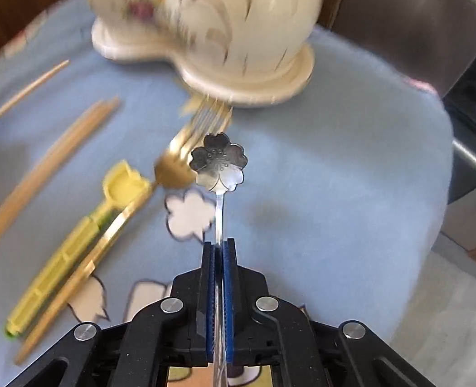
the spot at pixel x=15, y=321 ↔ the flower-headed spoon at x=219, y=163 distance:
6.1 inches
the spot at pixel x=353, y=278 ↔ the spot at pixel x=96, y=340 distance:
5.4 inches
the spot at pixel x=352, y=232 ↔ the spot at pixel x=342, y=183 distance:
1.3 inches
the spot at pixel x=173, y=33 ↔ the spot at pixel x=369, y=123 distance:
5.8 inches
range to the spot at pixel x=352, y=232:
6.2 inches
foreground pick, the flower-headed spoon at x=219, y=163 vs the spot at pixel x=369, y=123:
The flower-headed spoon at x=219, y=163
